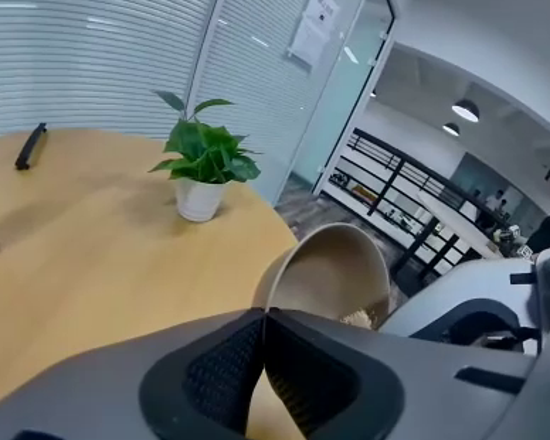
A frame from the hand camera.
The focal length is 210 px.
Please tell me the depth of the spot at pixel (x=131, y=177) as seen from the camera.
Depth: 42.9 cm.
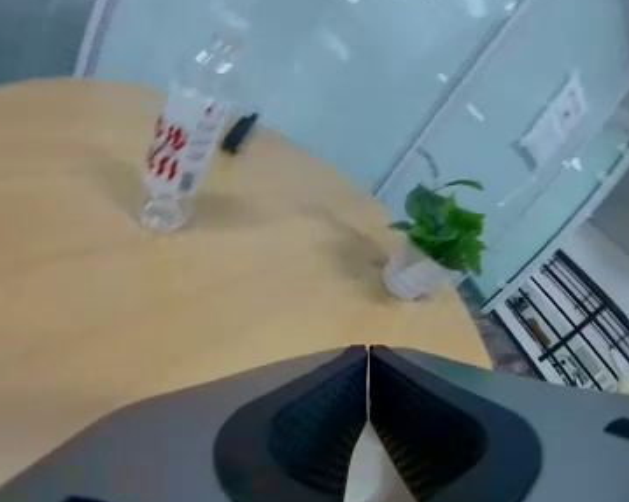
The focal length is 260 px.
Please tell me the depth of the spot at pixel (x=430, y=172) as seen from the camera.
Depth: 103.3 cm.
